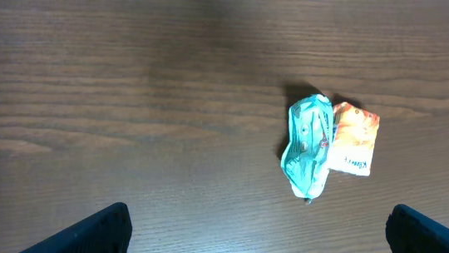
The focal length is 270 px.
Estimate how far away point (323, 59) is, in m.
0.34
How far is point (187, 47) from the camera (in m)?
0.30
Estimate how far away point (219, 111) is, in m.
0.30
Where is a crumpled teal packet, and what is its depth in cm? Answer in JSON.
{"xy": [307, 147], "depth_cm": 29.1}
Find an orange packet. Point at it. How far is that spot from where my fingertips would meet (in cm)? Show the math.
Where the fingertips would meet: at (255, 219), depth ≈ 9.5 cm
Orange packet: at (354, 138), depth ≈ 29.8 cm
Ahead = object depth − fingertip depth = 29.8 − 9.5 = 20.3 cm
Right of the fingertips ≈ 10.7 cm
Down from the fingertips ≈ -1.8 cm
Straight-line distance = √(ahead² + right² + down²) = √(20.3² + 10.7² + (-1.8)²) = 23.0 cm
